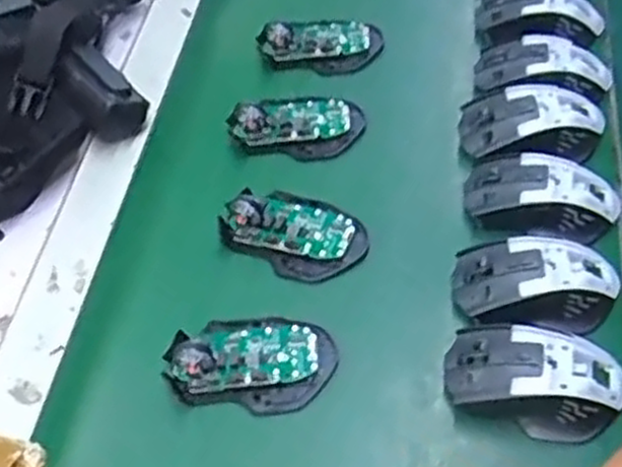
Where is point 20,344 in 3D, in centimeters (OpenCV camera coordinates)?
(-21.2, 8.2, 58.2)

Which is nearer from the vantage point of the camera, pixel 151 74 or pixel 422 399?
pixel 422 399

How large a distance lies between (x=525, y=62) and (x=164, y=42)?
355 millimetres

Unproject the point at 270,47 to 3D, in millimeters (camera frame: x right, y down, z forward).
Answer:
(-37, -174, 752)

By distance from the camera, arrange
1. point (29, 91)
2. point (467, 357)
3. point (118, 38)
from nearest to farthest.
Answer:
point (467, 357), point (29, 91), point (118, 38)

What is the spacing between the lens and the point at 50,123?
690 millimetres

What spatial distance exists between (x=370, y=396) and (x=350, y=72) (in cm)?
34.3

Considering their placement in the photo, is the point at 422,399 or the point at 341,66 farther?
the point at 341,66

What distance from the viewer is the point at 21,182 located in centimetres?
64.5

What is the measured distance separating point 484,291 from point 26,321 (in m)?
0.339

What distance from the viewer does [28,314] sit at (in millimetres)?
599

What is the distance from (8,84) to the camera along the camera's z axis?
0.705 m

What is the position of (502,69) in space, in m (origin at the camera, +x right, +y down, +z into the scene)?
(0.165, -0.140, 0.670)

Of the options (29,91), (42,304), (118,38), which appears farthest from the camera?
(118,38)

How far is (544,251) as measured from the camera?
0.530 meters

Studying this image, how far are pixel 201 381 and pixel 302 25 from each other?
1.301ft

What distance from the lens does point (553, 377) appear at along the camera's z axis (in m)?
0.470

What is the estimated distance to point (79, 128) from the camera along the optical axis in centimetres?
68.3

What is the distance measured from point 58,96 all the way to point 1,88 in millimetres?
54

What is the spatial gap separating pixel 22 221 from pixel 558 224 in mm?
432

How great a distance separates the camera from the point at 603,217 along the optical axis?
0.571 metres

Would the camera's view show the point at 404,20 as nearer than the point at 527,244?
No

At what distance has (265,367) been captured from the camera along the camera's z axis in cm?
53.3
